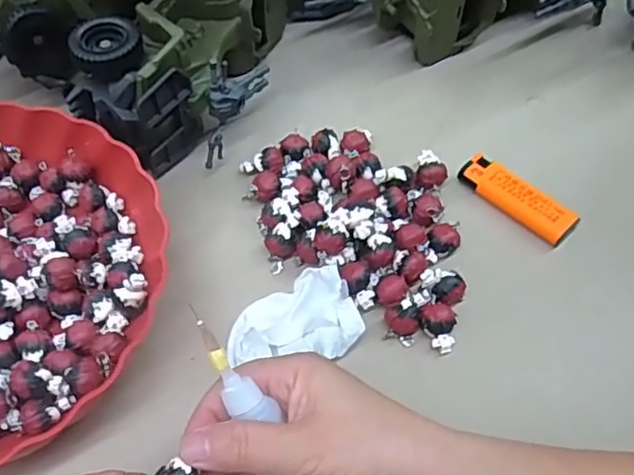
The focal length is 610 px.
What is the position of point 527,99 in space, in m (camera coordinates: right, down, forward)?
(0.153, -0.098, 0.468)

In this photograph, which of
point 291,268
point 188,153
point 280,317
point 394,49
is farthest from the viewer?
point 394,49

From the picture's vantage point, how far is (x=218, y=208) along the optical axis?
41.0 cm

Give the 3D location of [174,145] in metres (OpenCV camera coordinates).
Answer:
(-0.100, -0.062, 0.429)

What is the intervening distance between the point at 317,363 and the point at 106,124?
22.9 cm

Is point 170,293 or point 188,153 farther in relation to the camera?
point 188,153

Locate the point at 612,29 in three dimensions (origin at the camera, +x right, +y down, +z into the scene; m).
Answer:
(0.235, -0.162, 0.521)

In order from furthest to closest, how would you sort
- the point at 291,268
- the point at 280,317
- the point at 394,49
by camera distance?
1. the point at 394,49
2. the point at 291,268
3. the point at 280,317

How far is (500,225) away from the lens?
1.323 ft

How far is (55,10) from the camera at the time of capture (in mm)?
422

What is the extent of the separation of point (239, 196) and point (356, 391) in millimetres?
195

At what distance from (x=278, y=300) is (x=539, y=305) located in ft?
0.54

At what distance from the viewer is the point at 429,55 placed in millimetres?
487

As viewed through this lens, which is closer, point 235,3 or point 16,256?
point 16,256

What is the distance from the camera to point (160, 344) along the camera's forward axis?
1.154 feet

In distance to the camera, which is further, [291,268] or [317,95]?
[317,95]

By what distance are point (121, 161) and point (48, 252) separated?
0.07 meters

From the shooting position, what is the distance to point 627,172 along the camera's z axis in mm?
429

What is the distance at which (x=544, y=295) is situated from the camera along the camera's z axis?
385mm

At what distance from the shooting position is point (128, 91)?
385 millimetres

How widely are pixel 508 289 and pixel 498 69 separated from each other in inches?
7.49

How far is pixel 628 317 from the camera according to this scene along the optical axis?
37.2 centimetres
